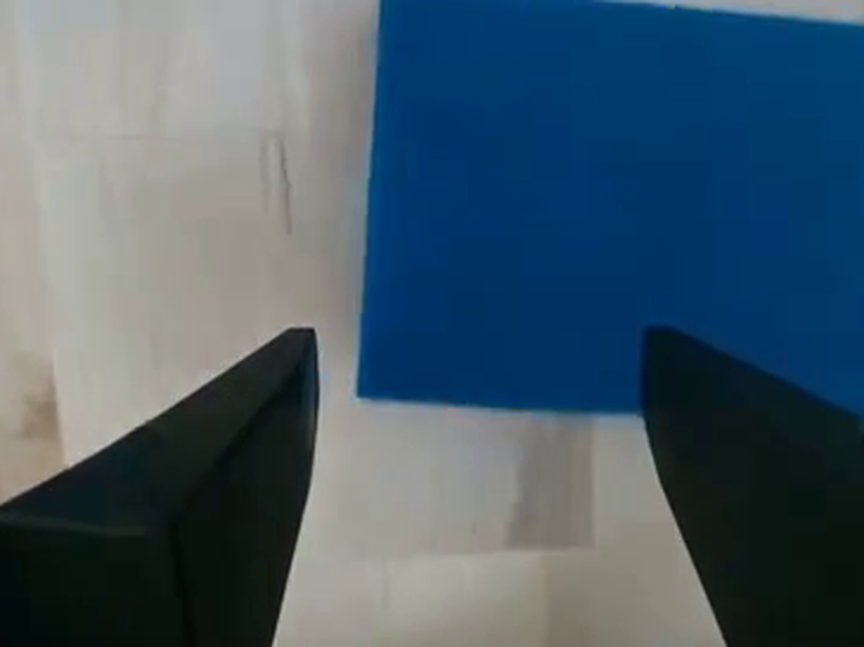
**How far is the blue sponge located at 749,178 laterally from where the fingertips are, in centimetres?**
I'd say 4.2 centimetres to the right.

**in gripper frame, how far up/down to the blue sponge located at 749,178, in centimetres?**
Move the gripper 2.3 centimetres up.

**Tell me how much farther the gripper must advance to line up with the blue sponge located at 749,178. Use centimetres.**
1.9 centimetres in the pointing direction.

